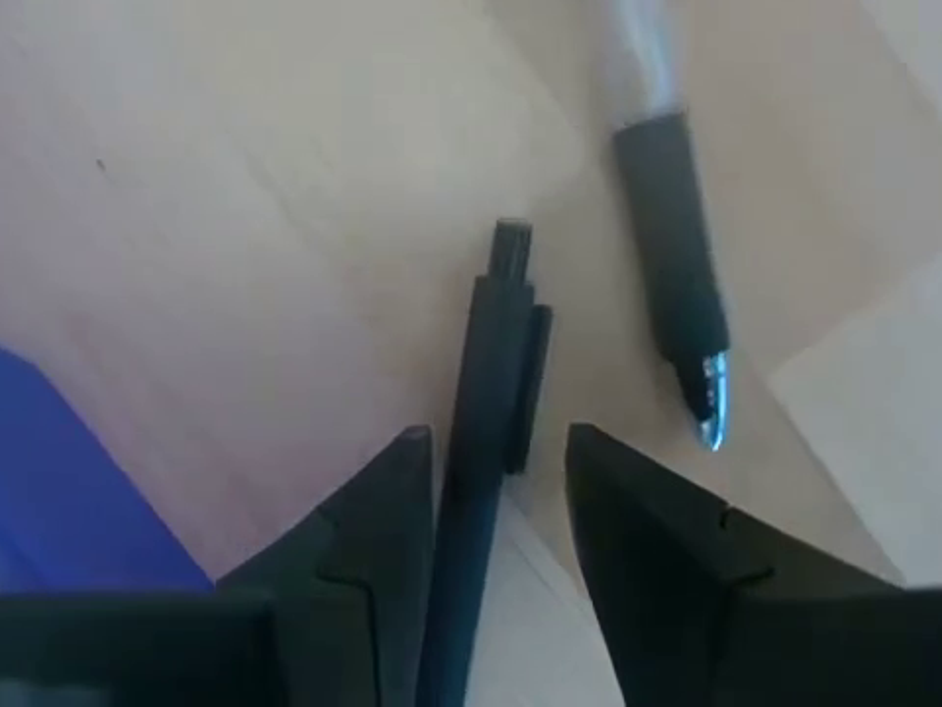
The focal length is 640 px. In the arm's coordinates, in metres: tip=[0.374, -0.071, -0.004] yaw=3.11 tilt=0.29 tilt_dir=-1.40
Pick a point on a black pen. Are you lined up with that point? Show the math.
Black pen: pixel (483, 374)
Going straight down, the gripper lands at: (497, 458)
Offset right in the picture ≈ -0.002 m
Offset up in the picture ≈ 0.015 m
Picture right, in the arm's axes = (cos(yaw), sin(yaw)) = (cos(3.11), sin(3.11)) = (-1.000, 0.032)
Picture up, in the arm's axes = (-sin(yaw), cos(yaw)) = (-0.032, -1.000)
Move = offset right × picture right + offset up × picture up = -0.002 × (-1.000, 0.032) + 0.015 × (-0.032, -1.000) = (0.002, -0.015) m
Goal = tip + move = (0.374, -0.071) + (0.002, -0.015) = (0.376, -0.086) m
Distance to move = √(0.002² + (-0.015)²) = 0.015 m
Lined up (within 0.02 m)? 0.015 < 0.02, so yes
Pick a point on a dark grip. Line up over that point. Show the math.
Dark grip: pixel (668, 234)
Going straight down, the gripper lands at: (497, 458)
Offset right in the picture ≈ 0.027 m
Offset up in the picture ≈ 0.037 m
Picture right, in the arm's axes = (cos(yaw), sin(yaw)) = (cos(3.11), sin(3.11)) = (-1.000, 0.032)
Picture up, in the arm's axes = (-sin(yaw), cos(yaw)) = (-0.032, -1.000)
Move = offset right × picture right + offset up × picture up = 0.027 × (-1.000, 0.032) + 0.037 × (-0.032, -1.000) = (-0.028, -0.036) m
Goal = tip + move = (0.374, -0.071) + (-0.028, -0.036) = (0.346, -0.107) m
Distance to move = √((-0.028)² + (-0.036)²) = 0.046 m
Already lined up (within 0.02 m)? 0.046 ≥ 0.02, so no
